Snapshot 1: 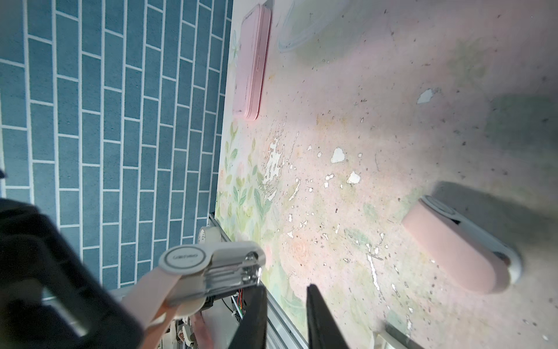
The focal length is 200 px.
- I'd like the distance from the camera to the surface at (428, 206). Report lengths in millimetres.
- Maybe 143 millimetres.
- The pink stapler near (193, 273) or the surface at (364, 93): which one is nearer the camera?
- the pink stapler near (193, 273)
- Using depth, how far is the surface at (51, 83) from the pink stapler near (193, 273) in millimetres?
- Around 657 millimetres.
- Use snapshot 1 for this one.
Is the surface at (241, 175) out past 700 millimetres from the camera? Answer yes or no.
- No
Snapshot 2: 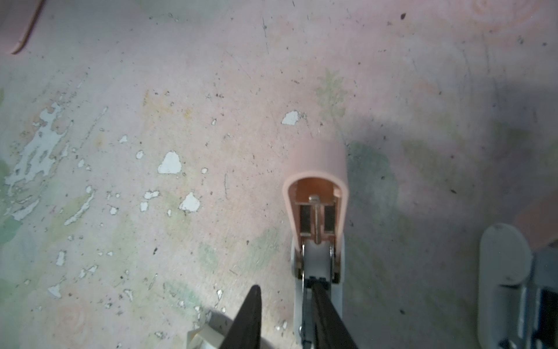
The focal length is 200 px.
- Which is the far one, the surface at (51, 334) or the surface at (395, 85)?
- The surface at (51, 334), I'd say.
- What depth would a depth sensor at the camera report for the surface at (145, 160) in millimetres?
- It's about 162 millimetres away.
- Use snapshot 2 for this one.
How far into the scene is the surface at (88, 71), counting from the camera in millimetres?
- It's roughly 188 millimetres from the lens.
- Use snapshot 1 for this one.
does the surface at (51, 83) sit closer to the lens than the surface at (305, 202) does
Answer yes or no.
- No
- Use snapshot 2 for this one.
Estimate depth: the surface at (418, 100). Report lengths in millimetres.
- Maybe 123 millimetres.
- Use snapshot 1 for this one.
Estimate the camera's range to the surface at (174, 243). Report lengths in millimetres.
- Estimated at 672 millimetres.
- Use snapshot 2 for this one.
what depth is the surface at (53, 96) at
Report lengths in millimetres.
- Estimated at 195 millimetres.
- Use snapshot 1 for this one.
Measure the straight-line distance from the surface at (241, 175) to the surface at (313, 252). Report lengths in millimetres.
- Estimated: 278 millimetres.
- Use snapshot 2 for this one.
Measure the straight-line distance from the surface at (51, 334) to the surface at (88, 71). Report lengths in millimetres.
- Looks like 218 millimetres.
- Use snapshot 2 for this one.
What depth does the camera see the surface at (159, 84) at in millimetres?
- Roughly 168 millimetres from the viewpoint.
